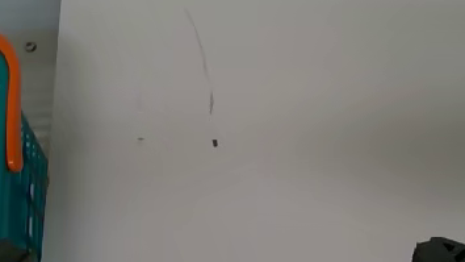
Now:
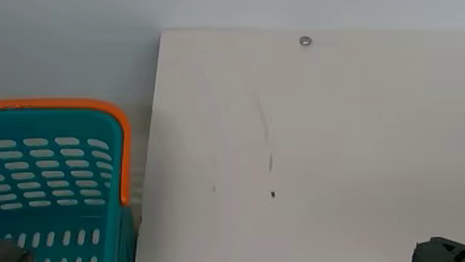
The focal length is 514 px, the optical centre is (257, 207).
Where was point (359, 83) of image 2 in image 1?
out of view
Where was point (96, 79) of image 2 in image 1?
out of view
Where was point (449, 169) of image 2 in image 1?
[431, 101]
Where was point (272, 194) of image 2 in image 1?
[214, 142]
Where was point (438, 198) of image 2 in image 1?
[417, 138]
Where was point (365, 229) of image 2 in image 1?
[329, 181]
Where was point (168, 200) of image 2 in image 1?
[84, 154]
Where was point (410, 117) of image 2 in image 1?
[384, 37]
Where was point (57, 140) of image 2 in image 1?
out of view
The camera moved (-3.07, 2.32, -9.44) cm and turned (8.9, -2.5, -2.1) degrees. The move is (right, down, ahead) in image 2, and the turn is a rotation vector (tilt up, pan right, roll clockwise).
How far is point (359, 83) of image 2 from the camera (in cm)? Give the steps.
In image 1: out of view, so can't triangulate
Estimated depth ~ 57.0 cm
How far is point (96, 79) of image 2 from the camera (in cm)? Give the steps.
In image 1: out of view, so can't triangulate
Estimated depth ~ 67.5 cm
